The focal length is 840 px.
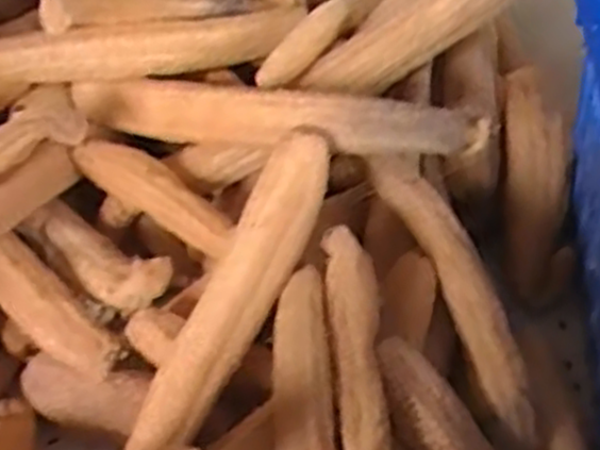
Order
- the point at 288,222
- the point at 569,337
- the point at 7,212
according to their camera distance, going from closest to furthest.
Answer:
the point at 288,222 → the point at 7,212 → the point at 569,337

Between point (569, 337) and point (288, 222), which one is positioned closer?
point (288, 222)

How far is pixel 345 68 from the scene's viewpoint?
39.31 inches

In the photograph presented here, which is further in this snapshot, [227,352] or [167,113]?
[167,113]

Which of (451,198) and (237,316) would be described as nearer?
(237,316)

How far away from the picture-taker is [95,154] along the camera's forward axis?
1032 mm

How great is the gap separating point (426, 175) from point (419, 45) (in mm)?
154

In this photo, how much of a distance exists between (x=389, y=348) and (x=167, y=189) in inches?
12.54

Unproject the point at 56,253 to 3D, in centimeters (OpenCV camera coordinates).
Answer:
(-29.7, 3.5, 104.5)

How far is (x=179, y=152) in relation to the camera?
1049 mm

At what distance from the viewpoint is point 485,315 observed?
0.91m

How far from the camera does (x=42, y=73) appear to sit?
1020mm

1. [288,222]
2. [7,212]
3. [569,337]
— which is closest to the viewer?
[288,222]

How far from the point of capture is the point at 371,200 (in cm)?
101.2

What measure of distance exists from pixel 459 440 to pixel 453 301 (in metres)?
0.15

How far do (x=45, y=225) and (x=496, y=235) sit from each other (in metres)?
0.58

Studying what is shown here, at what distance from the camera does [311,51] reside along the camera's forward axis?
1011mm

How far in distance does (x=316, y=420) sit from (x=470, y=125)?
325 mm

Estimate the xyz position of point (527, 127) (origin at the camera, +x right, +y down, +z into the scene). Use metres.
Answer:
(0.297, -0.128, 1.094)

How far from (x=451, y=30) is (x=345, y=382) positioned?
44.1 cm

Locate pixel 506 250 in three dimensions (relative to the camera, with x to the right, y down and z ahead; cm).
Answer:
(27.5, 3.4, 111.4)

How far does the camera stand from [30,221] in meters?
1.05

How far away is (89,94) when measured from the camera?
1.07 meters
